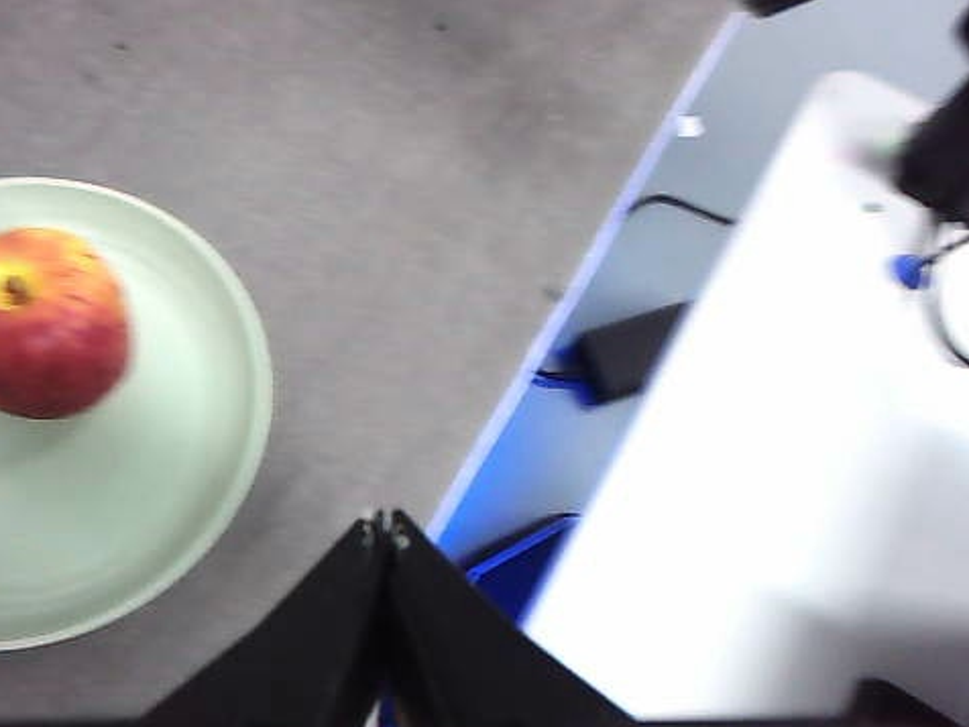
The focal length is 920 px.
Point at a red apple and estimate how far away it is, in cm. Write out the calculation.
Pixel: (31, 322)
Endpoints: (3, 233), (64, 416)
Span in pixels = √((64 − 3)² + (416 − 233)²) = 193 px
Physical span ≈ 7.5 cm
Depth = focal length × physical span ÷ span in pixels = 920 × 7.5 ÷ 193 = 35.8 cm
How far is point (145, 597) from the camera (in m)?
0.35
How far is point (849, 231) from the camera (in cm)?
46.3
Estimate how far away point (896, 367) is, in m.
0.44
